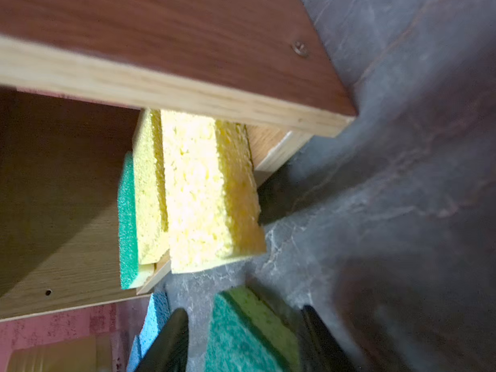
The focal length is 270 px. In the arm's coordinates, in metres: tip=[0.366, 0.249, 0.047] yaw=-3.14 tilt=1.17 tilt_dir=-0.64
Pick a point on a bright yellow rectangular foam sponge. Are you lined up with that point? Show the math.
Bright yellow rectangular foam sponge: at (213, 209)
Going straight down, the gripper lands at: (311, 304)
Gap right in the picture ≈ -0.010 m
Gap up in the picture ≈ 0.036 m
Picture right, in the arm's axes = (cos(yaw), sin(yaw)) = (cos(-3.14), sin(-3.14)) = (-1.000, -0.002)
Picture up, in the arm's axes = (-sin(yaw), cos(yaw)) = (0.002, -1.000)
Move = gap right × picture right + gap up × picture up = -0.010 × (-1.000, -0.002) + 0.036 × (0.002, -1.000) = (0.010, -0.036) m
Goal = tip + move = (0.366, 0.249) + (0.010, -0.036) = (0.376, 0.213) m
Length of the move = √(0.010² + (-0.036)²) = 0.037 m
Lined up (within 0.02 m)? 0.037 ≥ 0.02, so no
